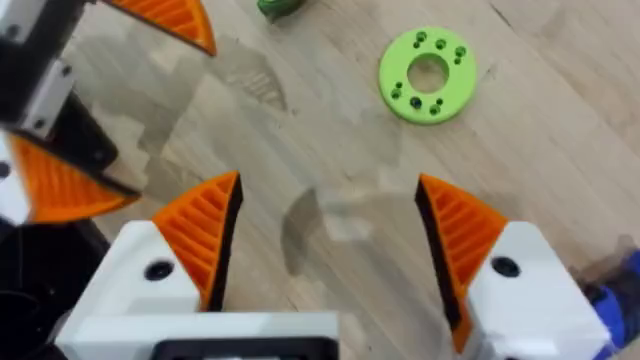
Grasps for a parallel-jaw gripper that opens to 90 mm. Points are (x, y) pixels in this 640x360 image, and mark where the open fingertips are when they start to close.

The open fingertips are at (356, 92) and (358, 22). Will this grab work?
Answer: No

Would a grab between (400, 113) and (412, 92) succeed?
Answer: No

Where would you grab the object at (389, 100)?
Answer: [[374, 93], [468, 109]]

